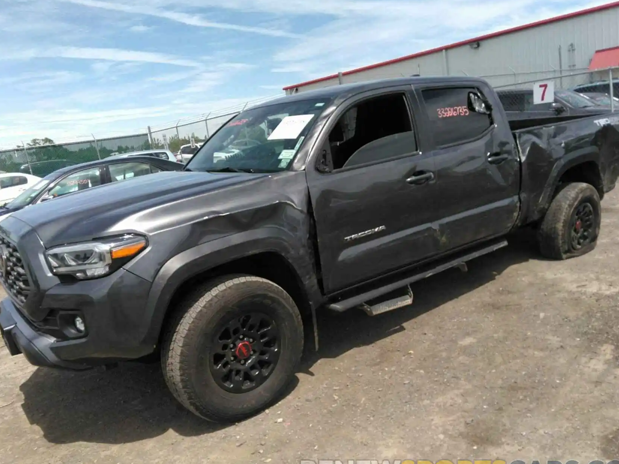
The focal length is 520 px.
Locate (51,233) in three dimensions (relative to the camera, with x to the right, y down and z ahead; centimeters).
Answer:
(-140, 1, 283)

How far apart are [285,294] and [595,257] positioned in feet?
11.8

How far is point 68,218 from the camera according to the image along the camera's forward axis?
2920 millimetres

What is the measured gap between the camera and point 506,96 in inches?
477

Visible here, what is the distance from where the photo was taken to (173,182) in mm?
3521

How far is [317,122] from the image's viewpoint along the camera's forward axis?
11.5 feet

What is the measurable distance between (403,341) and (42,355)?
7.94 feet

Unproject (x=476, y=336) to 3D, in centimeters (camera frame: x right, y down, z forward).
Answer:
(124, 77, 385)

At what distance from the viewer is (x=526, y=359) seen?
3.45 metres

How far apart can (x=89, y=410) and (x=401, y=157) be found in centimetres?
276

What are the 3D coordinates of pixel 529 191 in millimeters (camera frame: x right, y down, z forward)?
(1974, -367, 4665)

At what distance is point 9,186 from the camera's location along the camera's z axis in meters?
13.7

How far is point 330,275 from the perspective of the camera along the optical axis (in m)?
3.38

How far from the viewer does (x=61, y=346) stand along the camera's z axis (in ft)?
8.98

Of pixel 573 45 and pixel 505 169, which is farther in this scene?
pixel 573 45

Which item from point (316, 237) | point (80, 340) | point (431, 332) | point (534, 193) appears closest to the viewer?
point (80, 340)

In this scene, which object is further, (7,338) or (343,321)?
(343,321)

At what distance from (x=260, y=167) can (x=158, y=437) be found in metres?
1.79

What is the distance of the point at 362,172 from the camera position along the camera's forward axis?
3538mm

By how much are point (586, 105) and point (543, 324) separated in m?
9.24

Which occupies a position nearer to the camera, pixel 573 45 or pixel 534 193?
pixel 534 193

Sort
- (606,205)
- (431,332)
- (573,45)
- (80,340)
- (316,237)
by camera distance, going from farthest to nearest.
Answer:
(573,45), (606,205), (431,332), (316,237), (80,340)

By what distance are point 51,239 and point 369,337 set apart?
2372 mm
